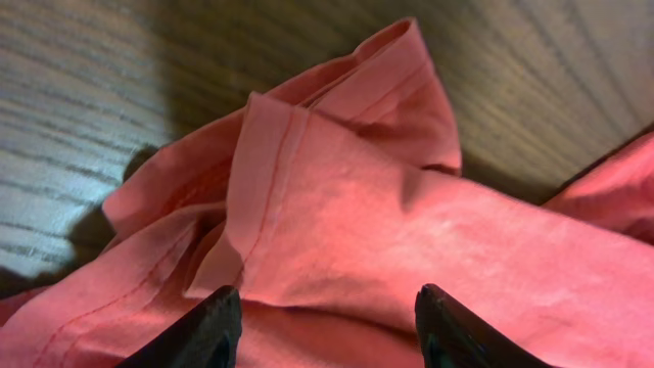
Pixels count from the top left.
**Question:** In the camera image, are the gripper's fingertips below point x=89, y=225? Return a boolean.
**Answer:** true

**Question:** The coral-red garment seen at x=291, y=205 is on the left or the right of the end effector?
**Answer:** left

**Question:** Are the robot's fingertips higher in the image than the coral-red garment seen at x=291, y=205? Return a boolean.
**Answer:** false

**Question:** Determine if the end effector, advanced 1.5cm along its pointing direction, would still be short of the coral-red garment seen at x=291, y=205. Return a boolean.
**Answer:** true

